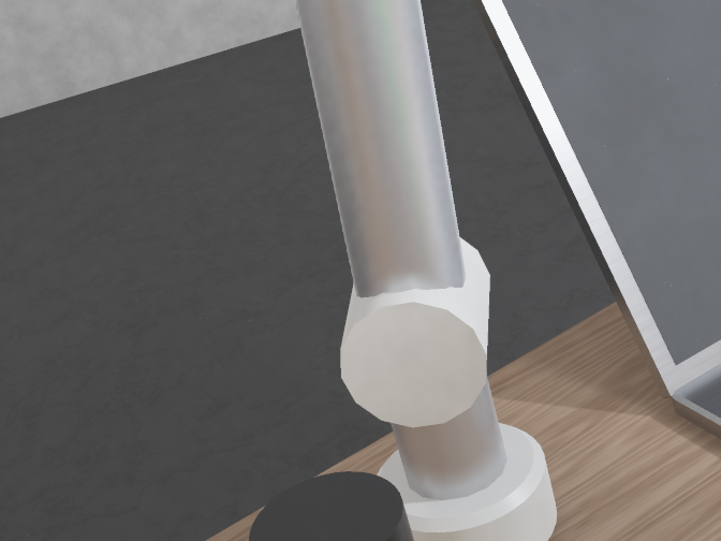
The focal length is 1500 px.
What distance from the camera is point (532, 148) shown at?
2453mm

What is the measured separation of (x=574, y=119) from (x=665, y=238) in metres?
0.069

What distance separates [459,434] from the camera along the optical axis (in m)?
0.590

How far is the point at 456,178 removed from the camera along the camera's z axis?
7.950ft

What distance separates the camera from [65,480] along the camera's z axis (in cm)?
192.2

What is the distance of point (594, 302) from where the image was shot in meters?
1.983

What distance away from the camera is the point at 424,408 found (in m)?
0.572

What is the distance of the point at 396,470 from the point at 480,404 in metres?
0.059

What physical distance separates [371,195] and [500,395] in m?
0.213

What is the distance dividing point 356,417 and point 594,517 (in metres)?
1.264

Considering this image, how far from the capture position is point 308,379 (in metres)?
1.991

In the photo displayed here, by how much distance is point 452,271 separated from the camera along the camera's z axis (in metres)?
0.564

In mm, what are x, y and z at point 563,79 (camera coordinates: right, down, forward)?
(92, -86, 672)

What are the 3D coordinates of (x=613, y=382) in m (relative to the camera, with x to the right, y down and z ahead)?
(0.120, 0.053, 0.709)

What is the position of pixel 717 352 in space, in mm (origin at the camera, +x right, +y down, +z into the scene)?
(163, 38, 680)

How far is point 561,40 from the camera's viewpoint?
67.4cm
